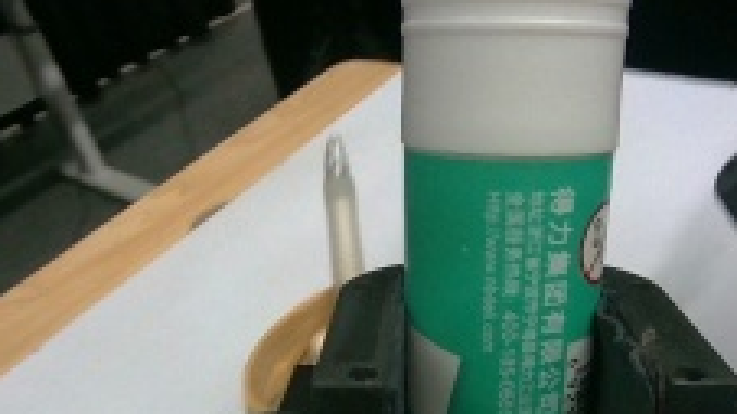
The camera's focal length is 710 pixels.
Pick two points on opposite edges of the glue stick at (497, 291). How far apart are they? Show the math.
Physical size ≈ 2.4 cm
Edge pixels: (409, 291), (598, 291)
Apparent size = 598 - 409 = 189 px
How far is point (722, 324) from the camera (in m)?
0.329
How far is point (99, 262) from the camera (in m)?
0.466
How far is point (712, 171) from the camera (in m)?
0.419
